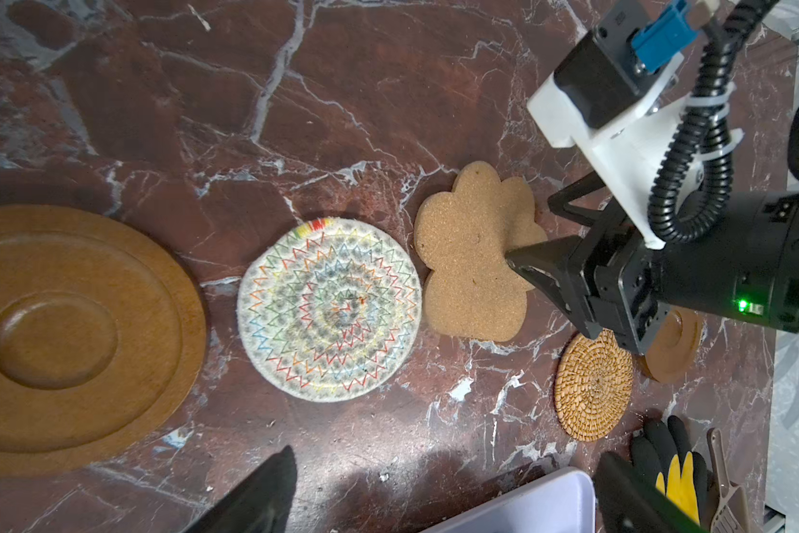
How far off is the amber disc near (96, 322) from the fingertips in each gripper direction? Measure in millimeters. A rough figure will do. Just the number. Use signs: + is right and up and forward.
Answer:
[-159, 7, 67]
Is the woven round near (329, 294) rightward of where the gripper currently is? True or false?
Answer:
False
How far does the arm still need to advance before the fingertips are even with the woven round near (329, 294)? Measure in millimeters. A rough figure will do. Just the number.
Answer:
112
